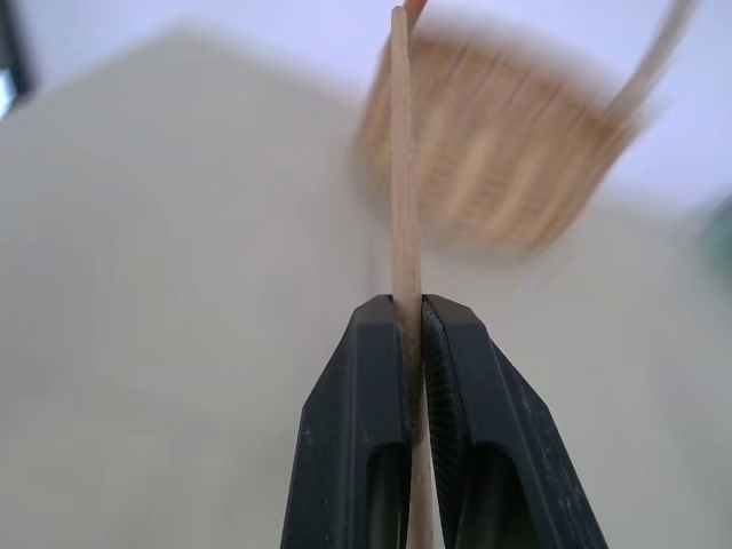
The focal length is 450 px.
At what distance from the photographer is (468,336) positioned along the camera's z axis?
7.4 cm

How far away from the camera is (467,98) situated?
30.7 centimetres

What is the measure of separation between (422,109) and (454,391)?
28.1cm

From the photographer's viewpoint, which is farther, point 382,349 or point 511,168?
point 511,168

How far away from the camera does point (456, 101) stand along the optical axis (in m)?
0.308

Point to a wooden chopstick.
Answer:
(403, 172)

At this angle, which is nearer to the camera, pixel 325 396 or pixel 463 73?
pixel 325 396

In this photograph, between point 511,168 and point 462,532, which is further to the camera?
point 511,168

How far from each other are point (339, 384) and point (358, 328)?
1.1 centimetres

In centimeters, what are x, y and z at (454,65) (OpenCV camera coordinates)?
(5.9, -14.0, 30.1)

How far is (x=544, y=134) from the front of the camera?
0.309 metres

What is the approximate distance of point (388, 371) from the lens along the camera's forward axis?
0.067 meters

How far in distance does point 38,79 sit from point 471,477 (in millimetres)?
1023

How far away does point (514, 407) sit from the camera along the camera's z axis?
0.064 meters

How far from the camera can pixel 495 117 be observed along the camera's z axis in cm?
30.6

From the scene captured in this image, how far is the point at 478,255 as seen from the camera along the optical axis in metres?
0.348

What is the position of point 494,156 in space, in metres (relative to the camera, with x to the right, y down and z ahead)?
(0.089, -0.083, 0.315)

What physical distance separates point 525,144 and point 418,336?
26.4 centimetres
